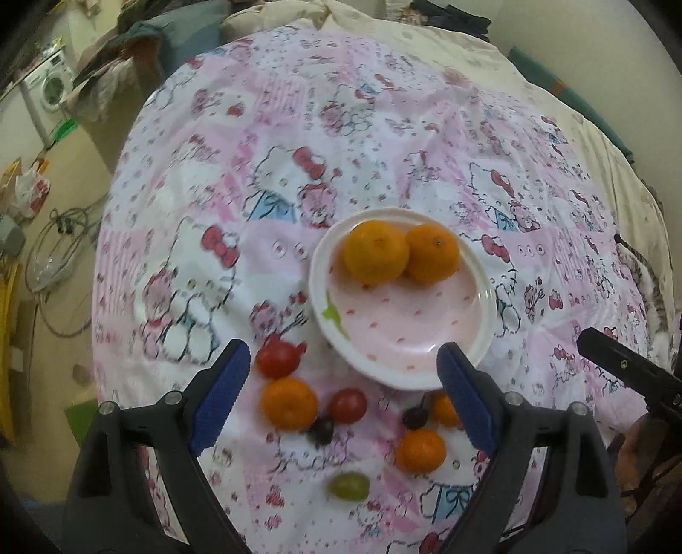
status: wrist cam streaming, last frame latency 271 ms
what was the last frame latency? The last frame latency was 271 ms.
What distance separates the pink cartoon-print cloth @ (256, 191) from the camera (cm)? about 27.3 centimeters
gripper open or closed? Open.
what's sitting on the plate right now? Two orange citrus fruits are on the plate.
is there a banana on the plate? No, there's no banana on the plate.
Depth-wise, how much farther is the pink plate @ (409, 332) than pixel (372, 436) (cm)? about 5.0 centimeters
